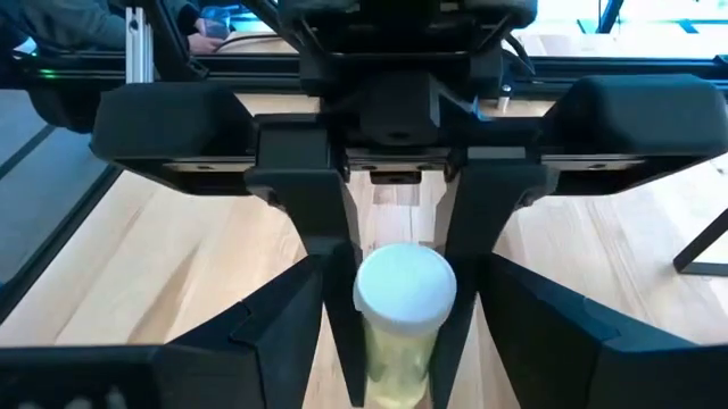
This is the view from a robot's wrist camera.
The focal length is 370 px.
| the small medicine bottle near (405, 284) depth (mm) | 94 |
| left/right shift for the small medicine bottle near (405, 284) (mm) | 2 left |
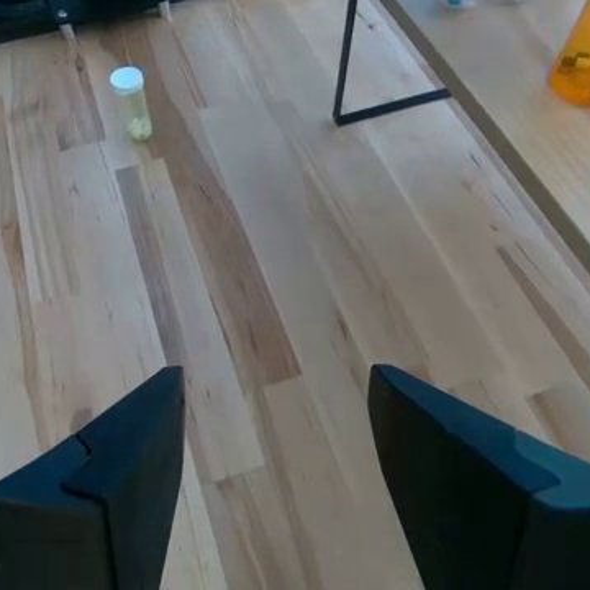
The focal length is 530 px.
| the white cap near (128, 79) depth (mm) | 436 |
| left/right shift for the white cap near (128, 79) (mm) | 99 left |
